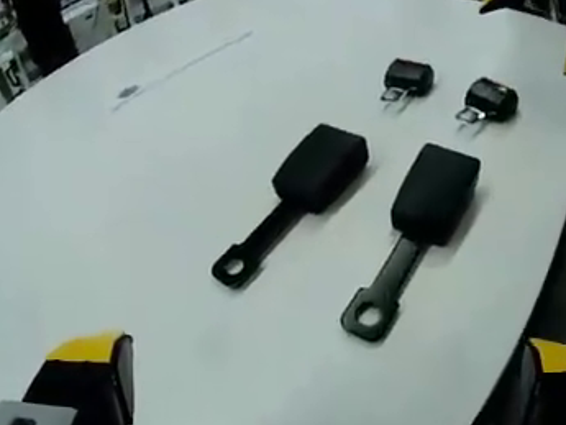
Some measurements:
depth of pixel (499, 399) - 15.2 cm.
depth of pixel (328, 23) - 54.5 cm.
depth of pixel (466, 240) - 22.6 cm.
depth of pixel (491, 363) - 16.8 cm.
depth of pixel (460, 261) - 21.7 cm.
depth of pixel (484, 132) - 29.4 cm.
